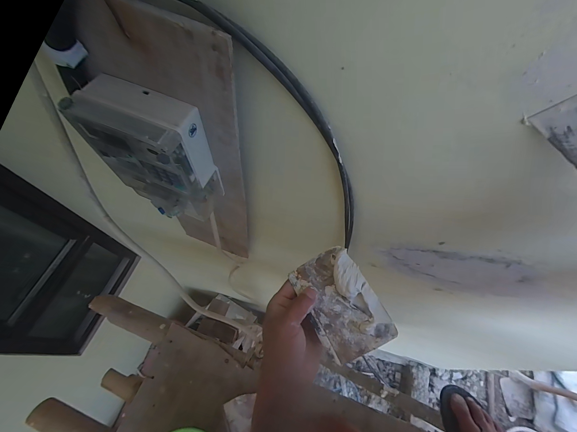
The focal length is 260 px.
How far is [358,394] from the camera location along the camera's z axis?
175.8 cm

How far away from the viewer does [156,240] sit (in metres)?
0.66

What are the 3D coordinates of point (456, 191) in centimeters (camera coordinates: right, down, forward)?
(22.8, -3.4, 35.1)

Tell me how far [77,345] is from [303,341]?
1.29 meters

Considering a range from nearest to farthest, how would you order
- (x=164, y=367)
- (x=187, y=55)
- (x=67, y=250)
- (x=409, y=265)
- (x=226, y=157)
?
1. (x=187, y=55)
2. (x=226, y=157)
3. (x=409, y=265)
4. (x=164, y=367)
5. (x=67, y=250)

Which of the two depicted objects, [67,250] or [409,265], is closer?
[409,265]

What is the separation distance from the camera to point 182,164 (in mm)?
295

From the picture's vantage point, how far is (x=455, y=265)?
1.487 feet

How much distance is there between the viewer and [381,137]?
1.118ft

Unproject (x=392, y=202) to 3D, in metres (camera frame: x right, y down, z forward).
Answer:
(0.152, -0.020, 0.380)

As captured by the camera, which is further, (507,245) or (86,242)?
(86,242)

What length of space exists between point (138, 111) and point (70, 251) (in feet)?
3.37

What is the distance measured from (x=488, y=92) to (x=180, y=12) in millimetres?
253

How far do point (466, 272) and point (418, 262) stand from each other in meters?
0.08

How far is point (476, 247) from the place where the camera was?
15.25 inches

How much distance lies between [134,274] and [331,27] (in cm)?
128.8

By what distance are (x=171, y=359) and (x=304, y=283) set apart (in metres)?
0.44

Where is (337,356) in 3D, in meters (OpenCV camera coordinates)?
(0.055, 0.159, 0.292)

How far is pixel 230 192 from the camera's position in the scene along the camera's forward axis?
441 millimetres

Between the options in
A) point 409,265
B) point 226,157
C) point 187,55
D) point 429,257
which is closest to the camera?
point 187,55

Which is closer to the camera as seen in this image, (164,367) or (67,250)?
(164,367)

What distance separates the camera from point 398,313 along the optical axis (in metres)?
1.22

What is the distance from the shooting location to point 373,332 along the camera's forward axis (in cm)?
28.4
